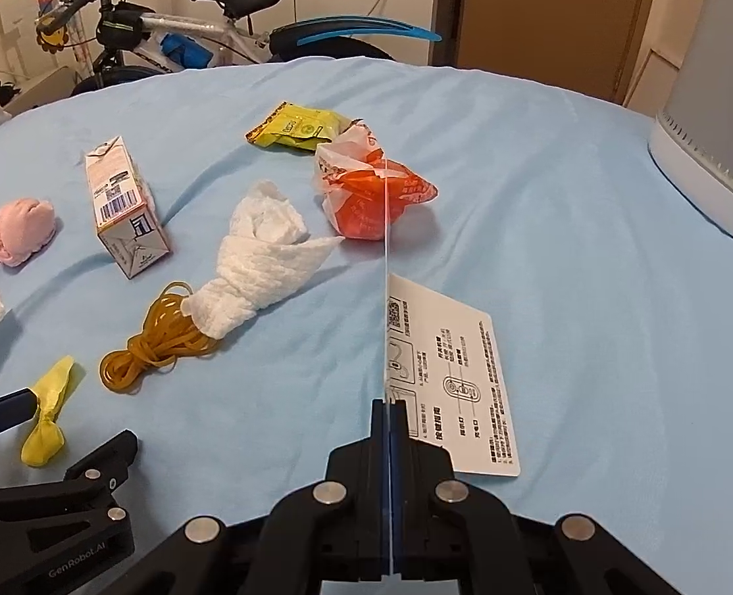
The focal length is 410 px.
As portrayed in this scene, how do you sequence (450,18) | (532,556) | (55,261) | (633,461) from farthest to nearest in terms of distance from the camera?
(450,18), (55,261), (633,461), (532,556)

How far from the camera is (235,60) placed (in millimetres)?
849

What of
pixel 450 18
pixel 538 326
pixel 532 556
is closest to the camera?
pixel 532 556

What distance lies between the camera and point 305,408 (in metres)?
0.19

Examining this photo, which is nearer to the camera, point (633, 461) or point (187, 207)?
point (633, 461)

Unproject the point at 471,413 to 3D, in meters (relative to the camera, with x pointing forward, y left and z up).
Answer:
(0.163, -0.044, -0.049)

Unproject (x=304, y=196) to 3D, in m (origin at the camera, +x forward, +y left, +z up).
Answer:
(0.288, 0.046, 0.074)

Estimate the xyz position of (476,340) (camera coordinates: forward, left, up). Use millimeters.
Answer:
(189, -53, -21)

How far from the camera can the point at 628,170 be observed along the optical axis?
1.104ft

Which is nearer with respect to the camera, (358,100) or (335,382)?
(335,382)

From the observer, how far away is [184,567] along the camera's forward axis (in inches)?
2.16

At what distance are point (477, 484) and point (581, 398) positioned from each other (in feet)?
0.24

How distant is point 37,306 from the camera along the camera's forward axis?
0.22 metres

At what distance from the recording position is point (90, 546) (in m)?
0.09

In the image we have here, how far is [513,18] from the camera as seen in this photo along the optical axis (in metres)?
1.17

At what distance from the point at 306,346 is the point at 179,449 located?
3.30 inches

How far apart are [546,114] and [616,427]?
37.2 centimetres

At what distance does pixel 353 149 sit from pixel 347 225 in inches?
2.43

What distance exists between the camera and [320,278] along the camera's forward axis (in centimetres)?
23.5

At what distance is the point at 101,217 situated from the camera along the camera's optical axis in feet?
0.69

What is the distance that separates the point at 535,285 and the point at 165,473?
23.1 cm

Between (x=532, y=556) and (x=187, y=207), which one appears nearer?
(x=532, y=556)

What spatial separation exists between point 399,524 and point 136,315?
8.40 inches
